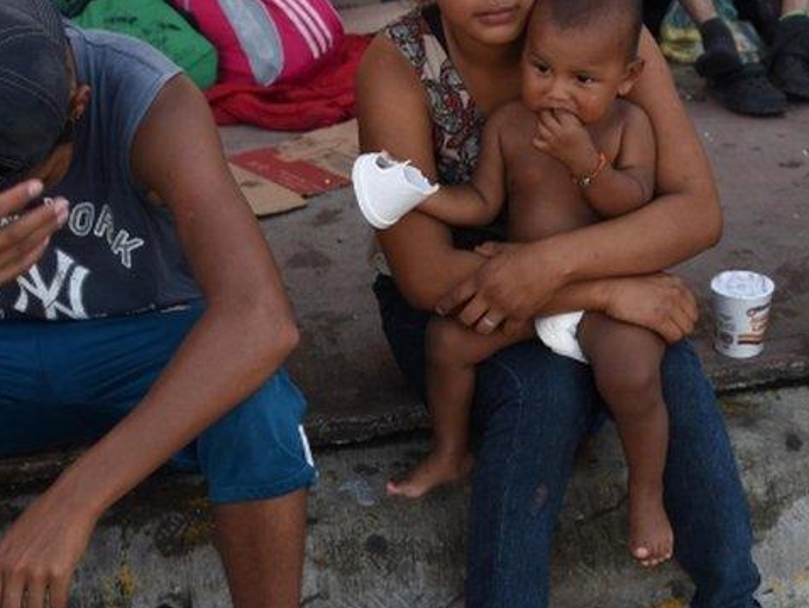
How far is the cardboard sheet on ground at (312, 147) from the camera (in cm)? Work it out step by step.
Edges: (276, 146), (359, 146)
Actual size ≈ 22.8 cm
Apparent size = 359 − 276 = 83 px
Focal length ≈ 1620 px
Distance from the camera = focal length × actual size / apparent size = 1620 × 22.8 / 83 = 445.0 cm
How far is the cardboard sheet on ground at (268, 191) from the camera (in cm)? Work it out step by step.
Edges: (229, 165), (308, 203)
Actual size ≈ 22.2 cm
Apparent size = √((308 − 229)² + (203 − 165)²) = 88 px
Distance from the camera = focal length × actual size / apparent size = 1620 × 22.2 / 88 = 408.7 cm
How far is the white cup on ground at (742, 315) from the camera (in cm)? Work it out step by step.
Edges: (742, 269), (742, 360)
Actual size ≈ 18.4 cm
Apparent size = 360 − 269 = 91 px
Distance from the camera = focal length × actual size / apparent size = 1620 × 18.4 / 91 = 327.6 cm
